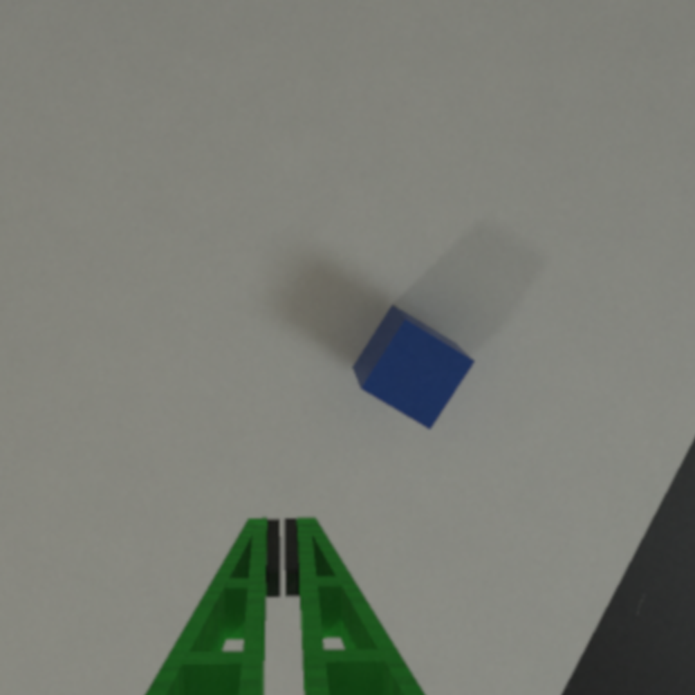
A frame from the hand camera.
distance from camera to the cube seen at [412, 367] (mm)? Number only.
240
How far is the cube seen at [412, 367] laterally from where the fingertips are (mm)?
right 43
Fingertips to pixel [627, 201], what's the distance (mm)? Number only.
191
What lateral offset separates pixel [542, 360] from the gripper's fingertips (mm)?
right 95
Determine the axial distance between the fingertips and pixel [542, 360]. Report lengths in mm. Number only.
136
